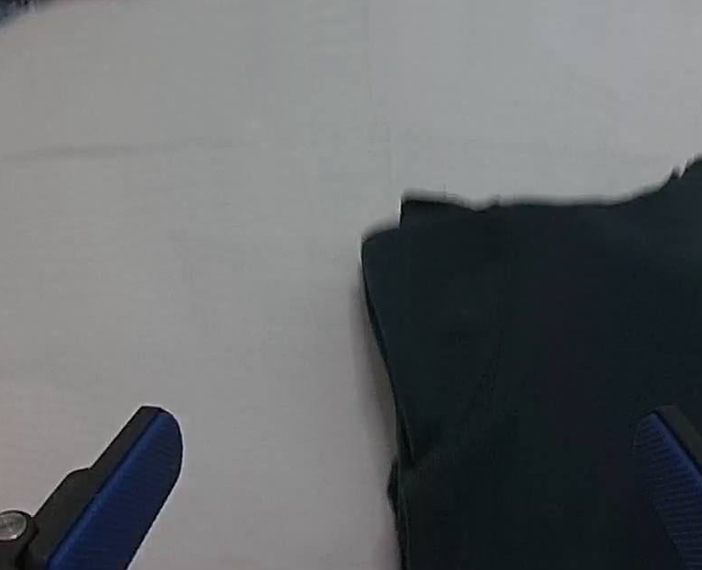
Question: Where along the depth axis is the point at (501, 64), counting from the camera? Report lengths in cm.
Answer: 50.1

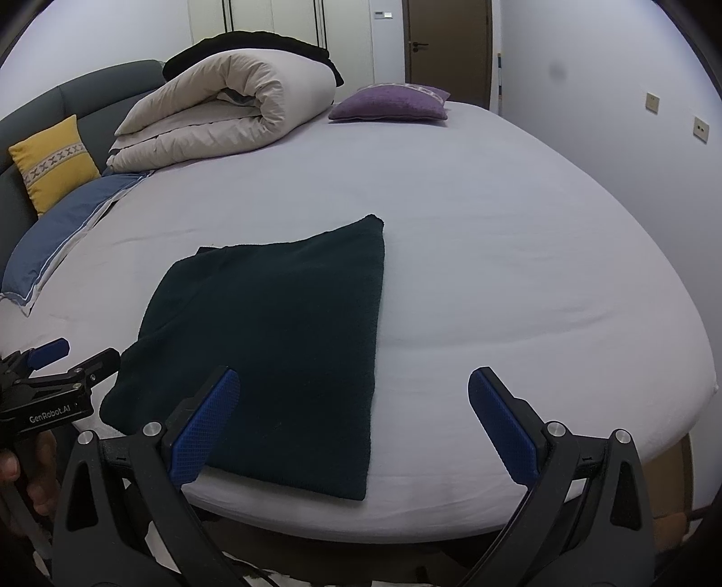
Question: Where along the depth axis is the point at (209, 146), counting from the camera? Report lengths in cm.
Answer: 68.6

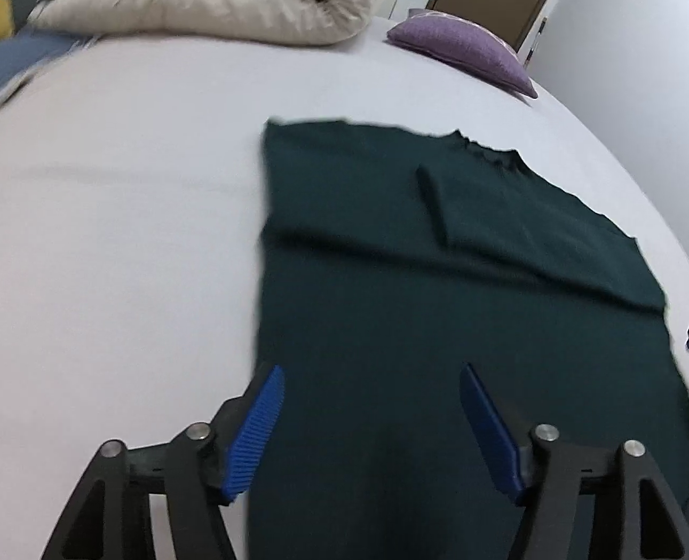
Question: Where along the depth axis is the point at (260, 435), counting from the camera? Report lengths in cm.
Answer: 8.9

